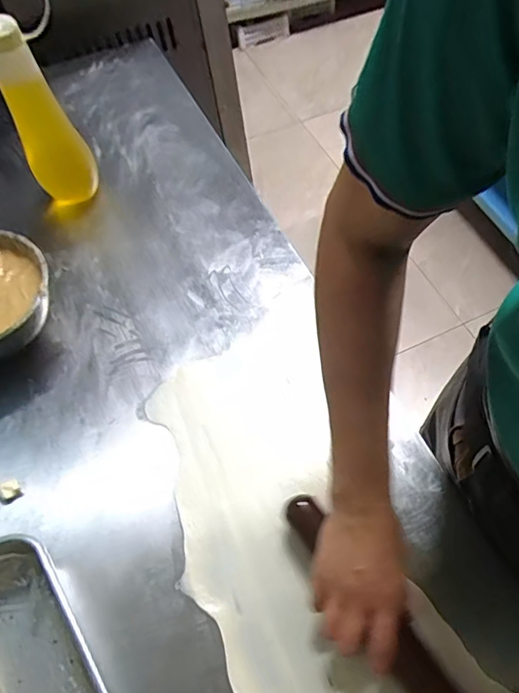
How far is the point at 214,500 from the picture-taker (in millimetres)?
494

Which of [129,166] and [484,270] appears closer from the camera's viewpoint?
[129,166]

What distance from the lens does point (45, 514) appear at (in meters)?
0.53

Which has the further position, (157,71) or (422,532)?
(157,71)

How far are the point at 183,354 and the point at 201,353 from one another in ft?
0.07

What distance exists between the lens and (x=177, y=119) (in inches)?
34.59

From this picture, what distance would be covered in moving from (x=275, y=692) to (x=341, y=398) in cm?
26.2

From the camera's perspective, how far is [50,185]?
78.4cm

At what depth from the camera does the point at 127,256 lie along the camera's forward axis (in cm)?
72.0

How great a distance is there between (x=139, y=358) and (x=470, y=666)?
1.589ft

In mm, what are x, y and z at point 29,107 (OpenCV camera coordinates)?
(-258, -265, 694)

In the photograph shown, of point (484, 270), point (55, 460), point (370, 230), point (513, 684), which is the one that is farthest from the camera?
point (484, 270)

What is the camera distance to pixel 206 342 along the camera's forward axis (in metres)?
0.62

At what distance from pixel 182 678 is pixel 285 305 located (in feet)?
1.41

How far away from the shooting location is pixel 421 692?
13.67 inches

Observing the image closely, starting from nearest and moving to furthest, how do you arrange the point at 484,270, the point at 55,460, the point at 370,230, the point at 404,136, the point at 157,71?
the point at 404,136
the point at 370,230
the point at 55,460
the point at 157,71
the point at 484,270

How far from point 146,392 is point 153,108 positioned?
0.52 meters

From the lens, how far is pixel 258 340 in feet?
2.03

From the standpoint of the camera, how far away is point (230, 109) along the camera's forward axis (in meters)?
1.25

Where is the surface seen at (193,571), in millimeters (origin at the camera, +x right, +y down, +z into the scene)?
(-64, 219, 464)

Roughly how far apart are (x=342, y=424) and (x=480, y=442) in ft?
0.39

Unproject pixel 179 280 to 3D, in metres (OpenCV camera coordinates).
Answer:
(-0.096, -0.075, 0.684)

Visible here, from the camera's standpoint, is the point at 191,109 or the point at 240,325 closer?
the point at 240,325
